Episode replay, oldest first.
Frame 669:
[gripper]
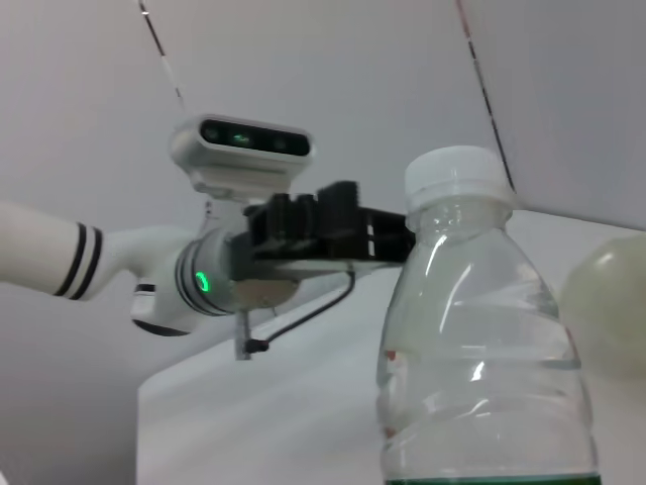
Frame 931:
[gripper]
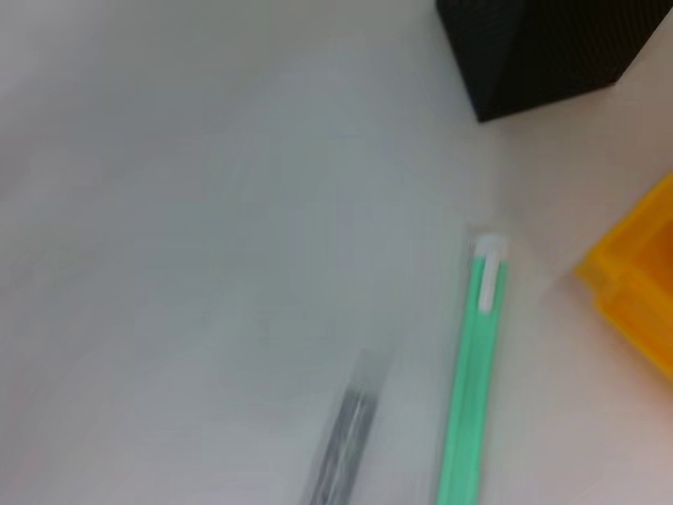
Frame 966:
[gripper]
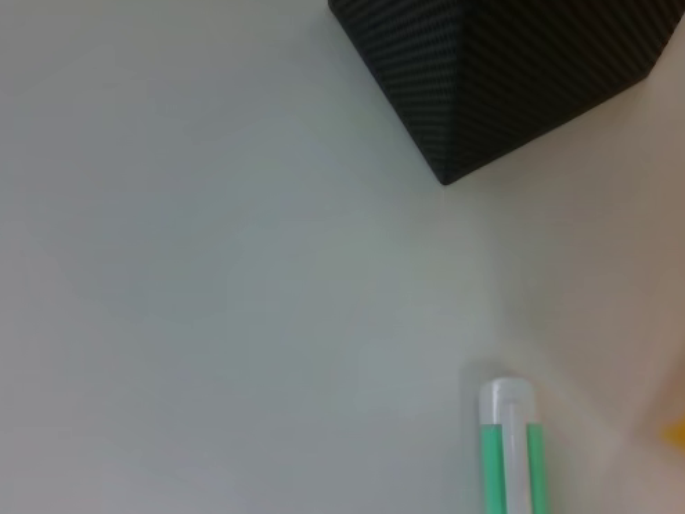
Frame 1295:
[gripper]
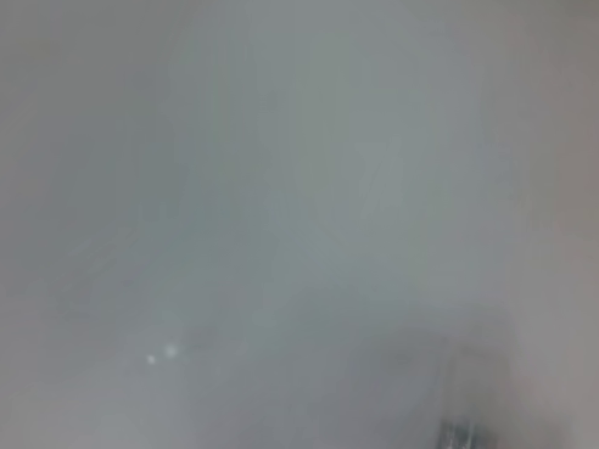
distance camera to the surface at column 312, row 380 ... 209 mm.
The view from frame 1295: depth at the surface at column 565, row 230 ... 213 mm.
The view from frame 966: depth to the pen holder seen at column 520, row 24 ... 175 mm.
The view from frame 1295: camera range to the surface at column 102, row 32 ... 226 mm.
